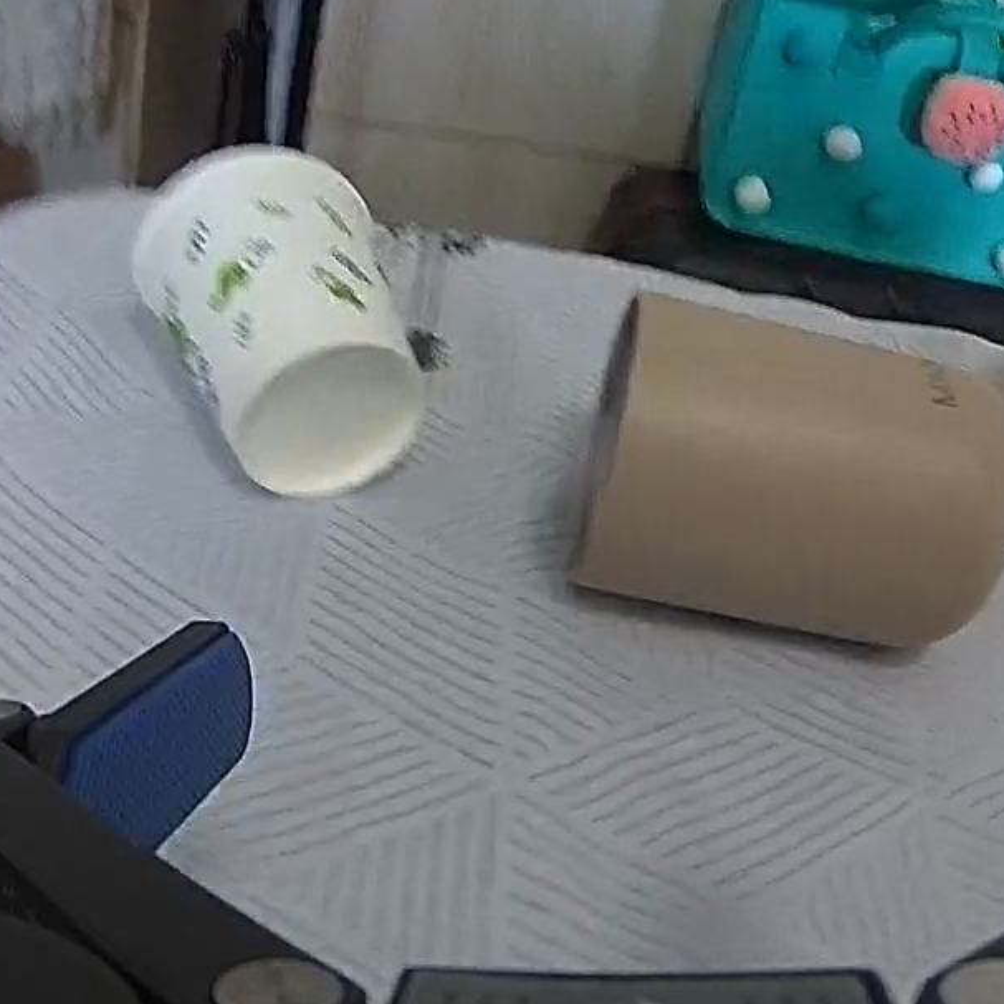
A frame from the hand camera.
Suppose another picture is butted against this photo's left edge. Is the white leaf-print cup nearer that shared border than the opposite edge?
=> yes
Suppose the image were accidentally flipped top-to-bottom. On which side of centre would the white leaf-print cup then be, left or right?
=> left
